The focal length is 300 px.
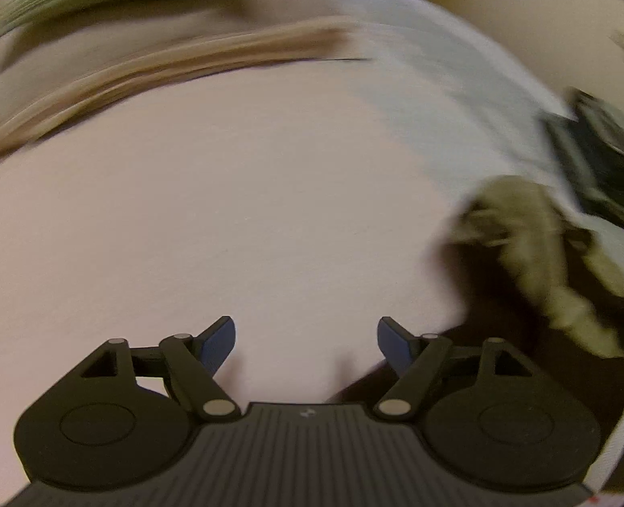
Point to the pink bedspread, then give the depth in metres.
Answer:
(242, 202), 0.280 metres

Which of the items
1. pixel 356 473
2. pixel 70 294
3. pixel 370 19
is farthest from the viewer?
pixel 370 19

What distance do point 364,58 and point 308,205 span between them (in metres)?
0.39

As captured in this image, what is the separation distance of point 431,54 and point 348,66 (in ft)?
0.90

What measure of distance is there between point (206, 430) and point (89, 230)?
290 mm

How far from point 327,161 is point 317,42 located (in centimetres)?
30.3

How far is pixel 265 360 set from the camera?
0.21 metres

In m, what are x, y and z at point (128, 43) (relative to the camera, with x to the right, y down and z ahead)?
(-0.283, -0.325, 0.308)

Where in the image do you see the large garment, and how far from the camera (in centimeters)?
(479,311), 25.3 centimeters

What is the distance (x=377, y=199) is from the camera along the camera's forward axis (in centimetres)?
30.5

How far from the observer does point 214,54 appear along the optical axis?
37.5 cm

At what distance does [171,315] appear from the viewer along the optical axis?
0.726 feet

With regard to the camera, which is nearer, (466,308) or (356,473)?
(356,473)

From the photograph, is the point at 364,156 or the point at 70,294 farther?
the point at 364,156

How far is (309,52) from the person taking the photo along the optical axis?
1.470ft

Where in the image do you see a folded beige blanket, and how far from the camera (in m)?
[154, 66], 0.342 m

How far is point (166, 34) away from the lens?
0.33 meters

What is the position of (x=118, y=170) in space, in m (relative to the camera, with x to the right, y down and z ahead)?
(-0.225, -0.097, 0.284)

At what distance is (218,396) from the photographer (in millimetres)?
65

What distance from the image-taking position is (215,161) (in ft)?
0.99
